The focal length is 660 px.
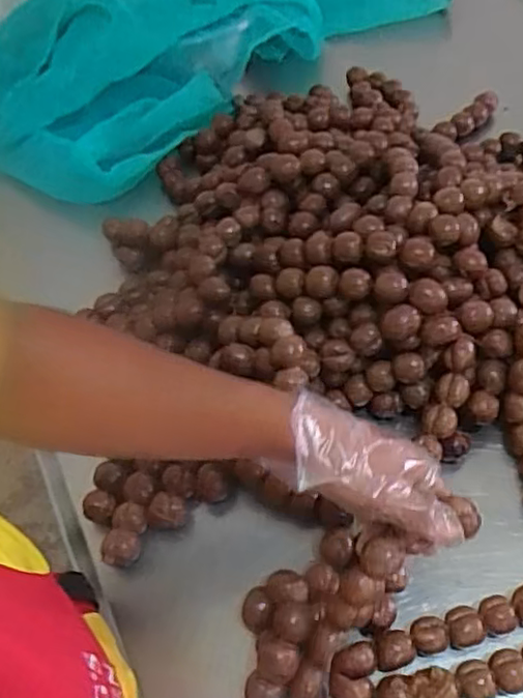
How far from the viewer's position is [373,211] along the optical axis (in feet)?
2.526

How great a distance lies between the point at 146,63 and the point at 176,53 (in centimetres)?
4.9

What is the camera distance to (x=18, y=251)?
1106 mm

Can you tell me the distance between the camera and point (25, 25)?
115.4cm

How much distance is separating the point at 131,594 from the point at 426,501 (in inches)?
14.05

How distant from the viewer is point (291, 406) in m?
0.509

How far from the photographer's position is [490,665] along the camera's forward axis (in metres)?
0.549

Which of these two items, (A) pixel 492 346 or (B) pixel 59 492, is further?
(B) pixel 59 492

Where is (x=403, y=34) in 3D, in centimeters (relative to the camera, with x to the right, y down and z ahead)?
(26.9, -59.1, 125.7)

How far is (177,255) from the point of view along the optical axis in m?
0.863

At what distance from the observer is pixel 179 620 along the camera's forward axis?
0.686m

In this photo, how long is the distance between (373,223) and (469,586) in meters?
0.399

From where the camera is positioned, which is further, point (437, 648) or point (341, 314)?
point (341, 314)

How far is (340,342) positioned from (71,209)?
1.795 feet

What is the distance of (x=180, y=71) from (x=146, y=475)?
2.227 feet

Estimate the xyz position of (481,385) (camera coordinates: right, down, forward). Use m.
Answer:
(0.236, 0.040, 0.692)

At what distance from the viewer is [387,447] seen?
1.678ft

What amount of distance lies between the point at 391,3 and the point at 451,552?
1023 mm

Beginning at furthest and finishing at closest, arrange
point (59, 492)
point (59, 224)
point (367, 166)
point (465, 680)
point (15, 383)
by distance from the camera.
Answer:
point (59, 224) > point (367, 166) > point (59, 492) > point (465, 680) > point (15, 383)

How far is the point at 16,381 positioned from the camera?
489mm

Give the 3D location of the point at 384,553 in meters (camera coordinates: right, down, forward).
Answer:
(0.098, 0.163, 0.511)

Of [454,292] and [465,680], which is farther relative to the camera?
[454,292]

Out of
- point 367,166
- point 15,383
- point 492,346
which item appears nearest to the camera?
point 15,383
